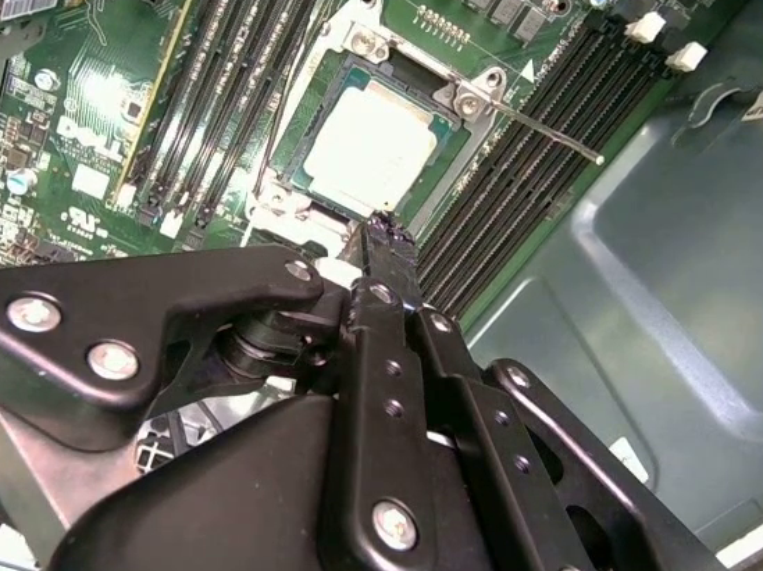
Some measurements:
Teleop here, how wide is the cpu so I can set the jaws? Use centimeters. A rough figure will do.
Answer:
4 centimeters
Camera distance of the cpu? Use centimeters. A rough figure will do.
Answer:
21 centimeters
